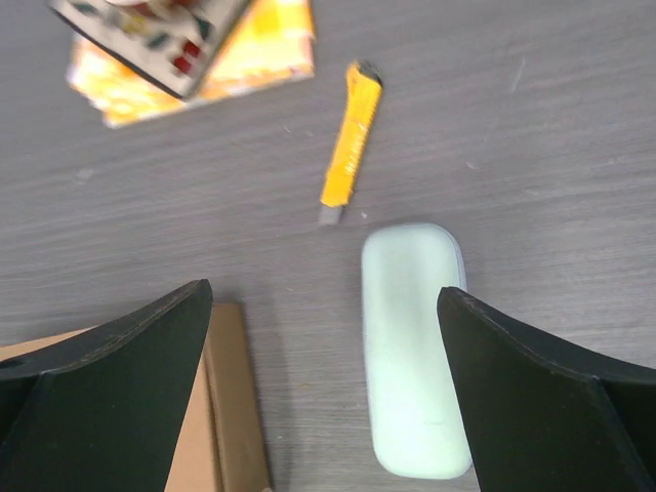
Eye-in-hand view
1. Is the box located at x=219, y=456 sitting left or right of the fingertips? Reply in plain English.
Left, I think.
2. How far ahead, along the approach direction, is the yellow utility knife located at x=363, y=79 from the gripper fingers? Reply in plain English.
The yellow utility knife is 24.9 centimeters ahead.
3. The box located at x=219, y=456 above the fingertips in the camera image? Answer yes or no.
No.
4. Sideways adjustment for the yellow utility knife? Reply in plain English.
Roughly 3.1 centimeters right.
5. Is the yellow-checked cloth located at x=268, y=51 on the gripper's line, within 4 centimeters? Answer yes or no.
no
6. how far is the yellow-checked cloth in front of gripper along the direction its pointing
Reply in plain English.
I'd say 28.2 centimeters.
